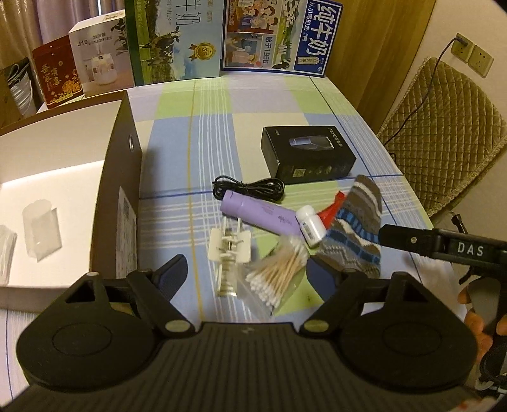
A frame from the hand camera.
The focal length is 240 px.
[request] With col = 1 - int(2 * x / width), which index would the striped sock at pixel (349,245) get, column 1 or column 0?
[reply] column 0
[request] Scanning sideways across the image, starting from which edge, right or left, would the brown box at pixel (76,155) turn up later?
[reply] right
